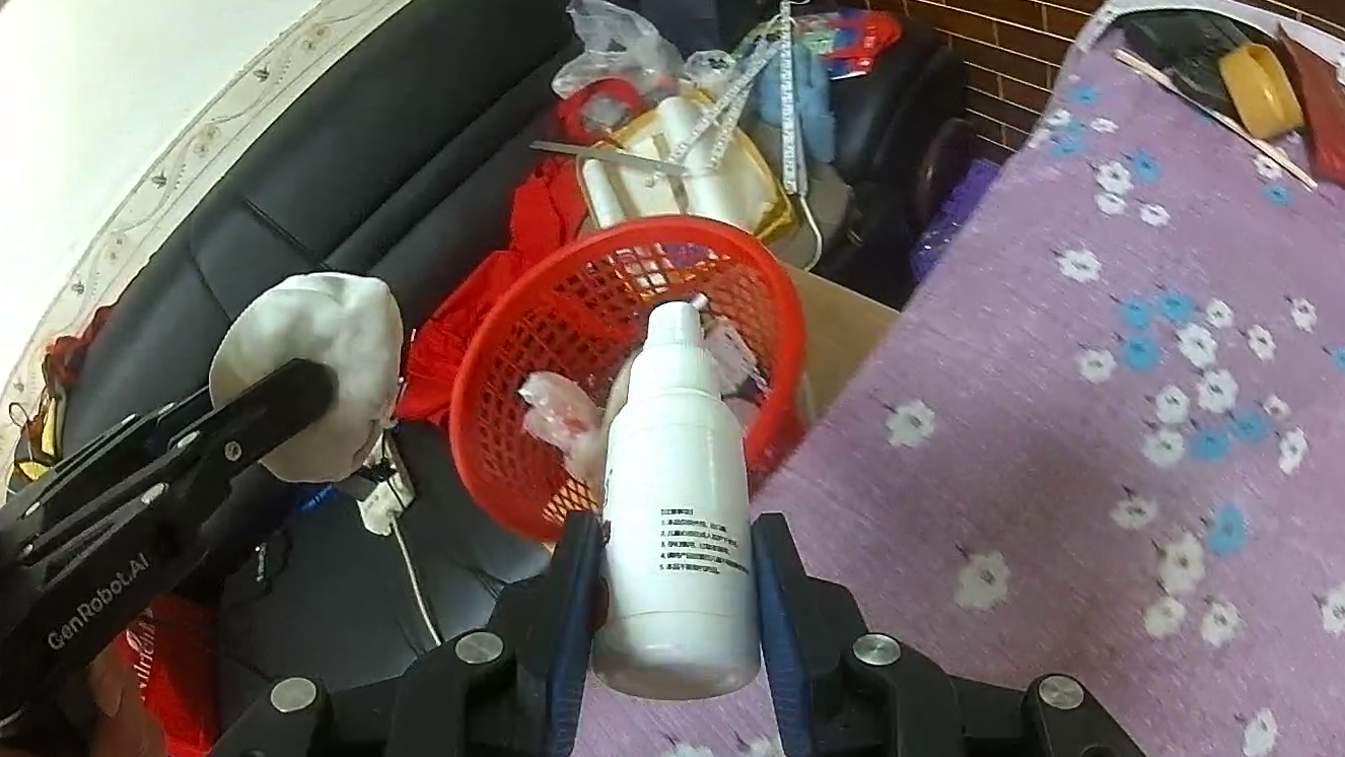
Given the white plastic bottle at column 682, row 607 and the purple flowered cloth at column 1161, row 442, return the one closer to the camera.
[A] the white plastic bottle
[B] the purple flowered cloth

[A]

How far is the purple flowered cloth at column 1161, row 442 from the white plastic bottle at column 682, row 607?
[A] 10 inches
[B] 19 inches
[C] 37 inches

[A]

How much is the width of the white plastic bottle at column 682, row 607? Round it.

1 inch.

